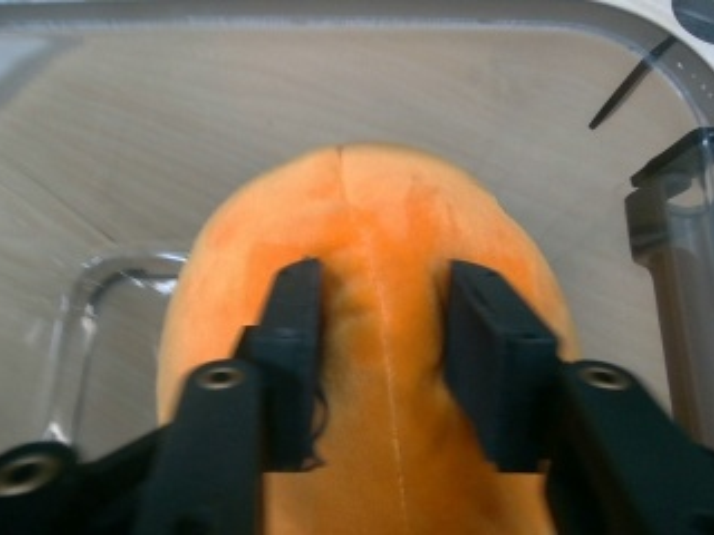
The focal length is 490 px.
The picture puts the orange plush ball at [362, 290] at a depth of 108 mm.
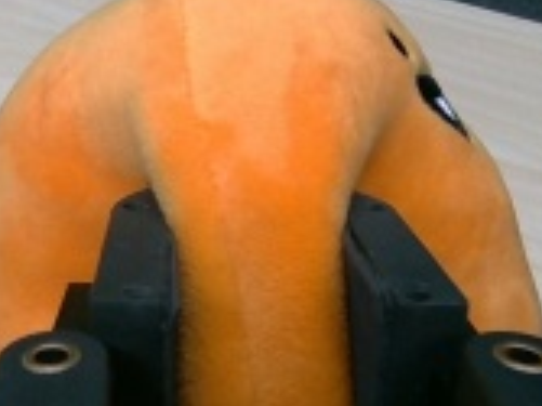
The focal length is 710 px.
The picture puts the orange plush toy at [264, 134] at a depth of 85 mm.
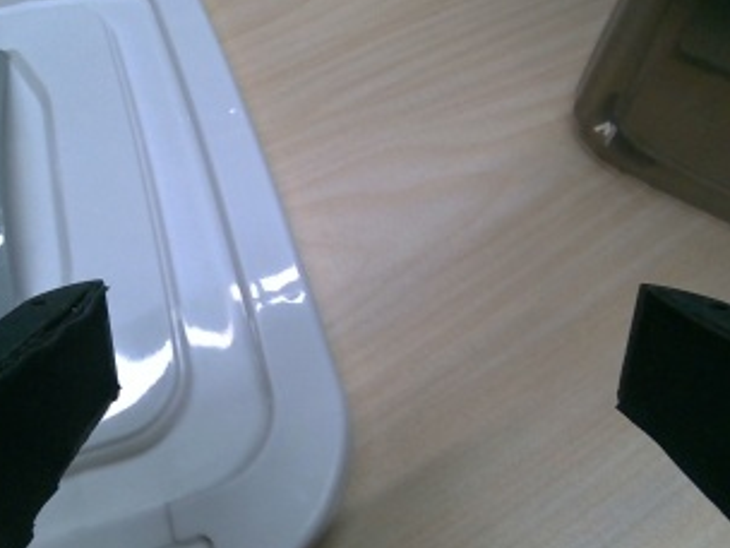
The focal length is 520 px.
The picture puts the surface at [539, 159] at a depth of 189 mm.
